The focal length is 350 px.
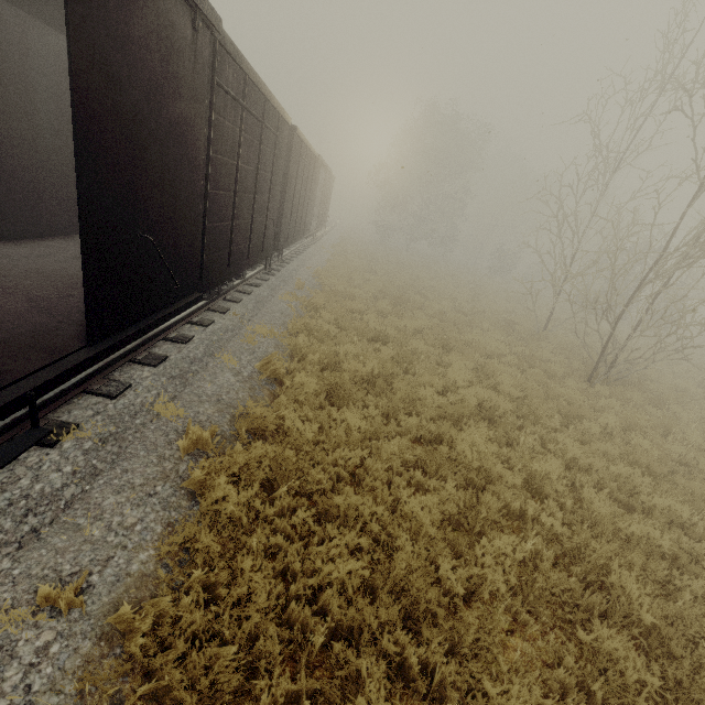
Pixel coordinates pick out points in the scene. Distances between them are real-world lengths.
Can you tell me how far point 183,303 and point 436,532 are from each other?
454 centimetres

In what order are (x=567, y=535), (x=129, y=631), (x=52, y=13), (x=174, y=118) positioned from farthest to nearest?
(x=52, y=13) → (x=567, y=535) → (x=174, y=118) → (x=129, y=631)

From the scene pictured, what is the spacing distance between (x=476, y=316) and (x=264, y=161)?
38.4 ft

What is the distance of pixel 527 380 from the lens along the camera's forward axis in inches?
386

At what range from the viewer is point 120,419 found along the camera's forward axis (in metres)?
4.49

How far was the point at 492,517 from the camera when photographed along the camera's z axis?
4.65 meters

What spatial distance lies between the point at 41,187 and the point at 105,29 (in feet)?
16.6

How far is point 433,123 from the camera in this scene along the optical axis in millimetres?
30906

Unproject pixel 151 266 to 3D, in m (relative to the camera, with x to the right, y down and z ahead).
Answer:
(-2.40, -1.03, 4.21)

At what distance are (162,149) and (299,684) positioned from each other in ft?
17.3

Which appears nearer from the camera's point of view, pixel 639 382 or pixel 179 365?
pixel 179 365

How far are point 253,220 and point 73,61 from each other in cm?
562

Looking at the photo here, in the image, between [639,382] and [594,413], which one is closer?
[594,413]

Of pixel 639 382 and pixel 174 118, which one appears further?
pixel 639 382

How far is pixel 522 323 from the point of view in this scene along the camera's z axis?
56.6ft

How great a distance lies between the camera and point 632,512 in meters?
6.01

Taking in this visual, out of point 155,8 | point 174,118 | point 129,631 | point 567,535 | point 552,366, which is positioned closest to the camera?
point 129,631

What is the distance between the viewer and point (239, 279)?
9844 mm

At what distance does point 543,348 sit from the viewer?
1362 centimetres

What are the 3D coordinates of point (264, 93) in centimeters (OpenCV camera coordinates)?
(-170, -504, 685)

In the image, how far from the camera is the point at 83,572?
2.68 m

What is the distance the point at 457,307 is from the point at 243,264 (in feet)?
39.1

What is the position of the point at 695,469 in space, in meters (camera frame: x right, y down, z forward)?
(7.38, 2.52, 7.58)
